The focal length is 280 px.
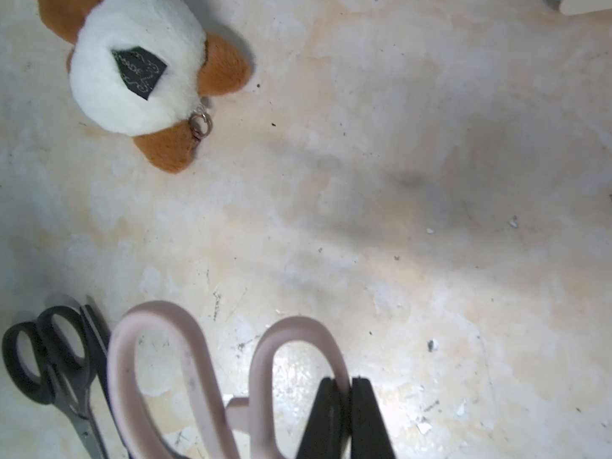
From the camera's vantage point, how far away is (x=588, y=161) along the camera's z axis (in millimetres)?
134

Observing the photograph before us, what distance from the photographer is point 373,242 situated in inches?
6.25

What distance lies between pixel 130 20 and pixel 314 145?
0.096 meters

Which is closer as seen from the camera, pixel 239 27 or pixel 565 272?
pixel 565 272

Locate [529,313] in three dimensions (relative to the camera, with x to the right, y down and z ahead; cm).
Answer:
(12.5, 4.4, 14.4)

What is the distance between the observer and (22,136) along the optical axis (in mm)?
198

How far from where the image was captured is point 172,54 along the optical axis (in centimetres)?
14.5

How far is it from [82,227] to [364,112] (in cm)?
18.3

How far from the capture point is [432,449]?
15.7 centimetres

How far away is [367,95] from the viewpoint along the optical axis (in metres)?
0.156

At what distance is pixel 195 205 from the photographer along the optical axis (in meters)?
0.179

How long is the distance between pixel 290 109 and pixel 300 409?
165 millimetres

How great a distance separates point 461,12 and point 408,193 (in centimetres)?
9.4

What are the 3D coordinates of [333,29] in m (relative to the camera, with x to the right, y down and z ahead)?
(0.016, -0.104, 0.158)

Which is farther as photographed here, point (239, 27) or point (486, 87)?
point (239, 27)

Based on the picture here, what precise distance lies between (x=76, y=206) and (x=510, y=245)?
0.257 meters

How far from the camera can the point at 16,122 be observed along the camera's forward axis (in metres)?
0.198

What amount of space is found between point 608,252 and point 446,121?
0.111 metres

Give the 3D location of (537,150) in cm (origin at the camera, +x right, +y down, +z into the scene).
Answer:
(12.5, -4.0, 13.9)

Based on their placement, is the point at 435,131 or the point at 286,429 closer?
the point at 435,131

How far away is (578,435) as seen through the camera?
141 millimetres
